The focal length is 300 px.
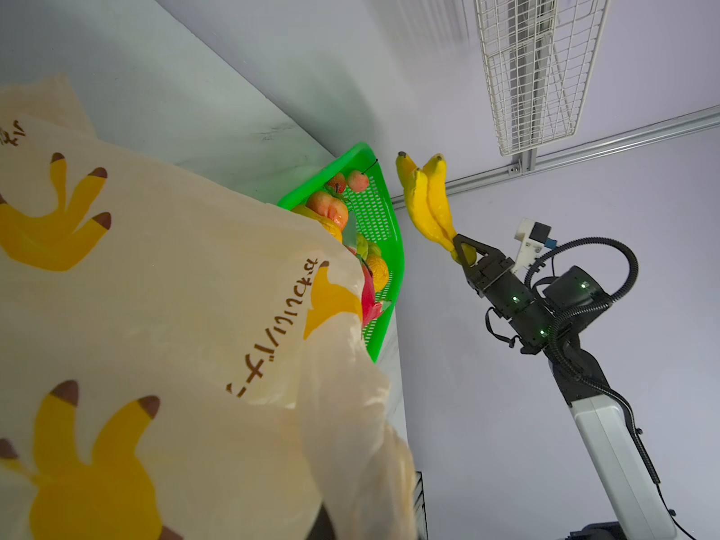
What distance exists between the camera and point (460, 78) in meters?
0.500

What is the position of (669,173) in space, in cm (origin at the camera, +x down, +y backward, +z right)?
(-20.3, -66.2, 69.6)

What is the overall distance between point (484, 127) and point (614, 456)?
0.568 m

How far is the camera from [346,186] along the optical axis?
1.885 feet

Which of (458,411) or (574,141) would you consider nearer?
(574,141)

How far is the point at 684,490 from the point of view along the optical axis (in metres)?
0.600

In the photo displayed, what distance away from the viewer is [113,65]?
0.286 metres

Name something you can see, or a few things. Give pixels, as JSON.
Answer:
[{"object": "plastic bag", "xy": [128, 303]}]

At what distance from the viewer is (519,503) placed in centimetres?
72.7

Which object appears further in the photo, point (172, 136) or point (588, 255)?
point (588, 255)

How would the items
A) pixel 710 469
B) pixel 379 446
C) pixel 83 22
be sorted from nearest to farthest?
pixel 379 446, pixel 83 22, pixel 710 469

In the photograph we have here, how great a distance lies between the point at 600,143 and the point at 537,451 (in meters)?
0.704

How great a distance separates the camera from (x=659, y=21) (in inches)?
16.62

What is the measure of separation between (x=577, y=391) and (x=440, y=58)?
49.7 centimetres

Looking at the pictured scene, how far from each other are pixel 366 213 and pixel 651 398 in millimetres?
712

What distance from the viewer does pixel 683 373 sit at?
618mm

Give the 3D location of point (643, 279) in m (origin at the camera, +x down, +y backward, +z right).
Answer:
(0.020, -0.664, 0.635)

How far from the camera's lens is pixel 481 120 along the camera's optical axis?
2.009 feet
